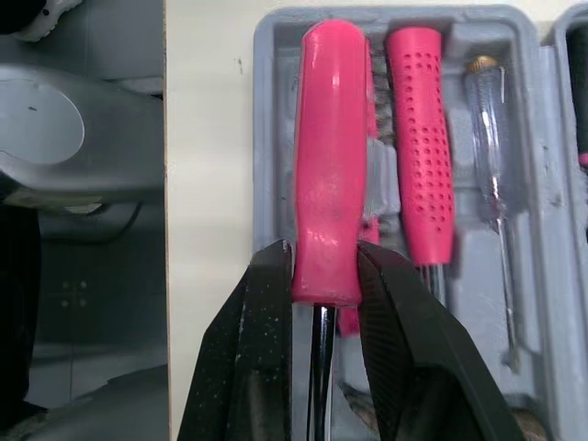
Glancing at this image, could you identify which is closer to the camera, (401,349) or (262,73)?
(401,349)

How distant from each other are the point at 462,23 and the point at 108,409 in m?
0.317

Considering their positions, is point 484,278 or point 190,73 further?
point 190,73

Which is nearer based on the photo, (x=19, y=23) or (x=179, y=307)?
(x=179, y=307)

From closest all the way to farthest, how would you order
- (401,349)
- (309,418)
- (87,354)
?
1. (401,349)
2. (309,418)
3. (87,354)

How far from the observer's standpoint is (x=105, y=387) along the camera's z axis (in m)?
0.282

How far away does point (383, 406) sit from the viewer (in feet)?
0.230

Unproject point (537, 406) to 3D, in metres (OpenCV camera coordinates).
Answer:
(0.096, 0.072, 0.137)

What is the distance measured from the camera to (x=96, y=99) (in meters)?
0.254

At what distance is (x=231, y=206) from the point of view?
0.526 feet

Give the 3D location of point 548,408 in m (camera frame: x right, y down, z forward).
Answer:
(0.099, 0.071, 0.134)

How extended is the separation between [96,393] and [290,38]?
11.09 inches

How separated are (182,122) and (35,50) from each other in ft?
3.304

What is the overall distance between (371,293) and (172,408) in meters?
0.118

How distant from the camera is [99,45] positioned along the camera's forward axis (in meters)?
0.874

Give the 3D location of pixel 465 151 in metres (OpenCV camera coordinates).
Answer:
(0.074, -0.031, 0.151)

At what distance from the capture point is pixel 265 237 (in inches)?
5.54

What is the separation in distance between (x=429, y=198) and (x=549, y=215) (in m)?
0.048

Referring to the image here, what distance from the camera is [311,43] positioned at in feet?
0.338

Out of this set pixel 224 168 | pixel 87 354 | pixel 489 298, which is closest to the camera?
pixel 489 298

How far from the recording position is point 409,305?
0.217 feet

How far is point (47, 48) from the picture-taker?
0.884 metres

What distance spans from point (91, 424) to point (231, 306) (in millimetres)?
238
